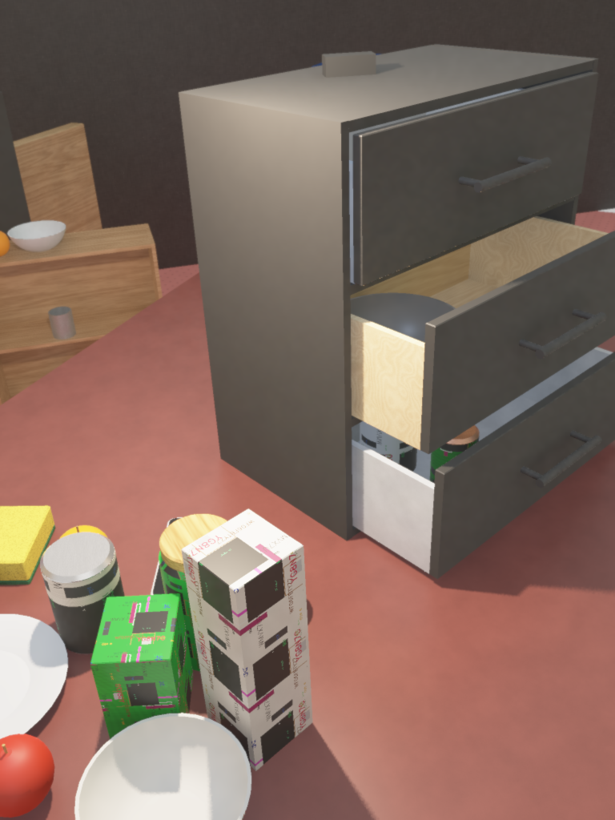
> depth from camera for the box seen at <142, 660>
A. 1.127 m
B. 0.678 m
B
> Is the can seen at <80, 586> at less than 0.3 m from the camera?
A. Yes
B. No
B
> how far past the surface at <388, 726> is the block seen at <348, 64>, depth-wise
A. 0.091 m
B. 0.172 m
B
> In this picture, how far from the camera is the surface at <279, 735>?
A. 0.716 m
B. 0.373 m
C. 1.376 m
A
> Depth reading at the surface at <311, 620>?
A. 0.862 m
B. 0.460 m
A
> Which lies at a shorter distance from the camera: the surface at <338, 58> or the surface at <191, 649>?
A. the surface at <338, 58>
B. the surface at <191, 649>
B
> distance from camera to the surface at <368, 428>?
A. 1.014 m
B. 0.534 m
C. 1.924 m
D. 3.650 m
A
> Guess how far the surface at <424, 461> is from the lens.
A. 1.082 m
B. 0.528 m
A
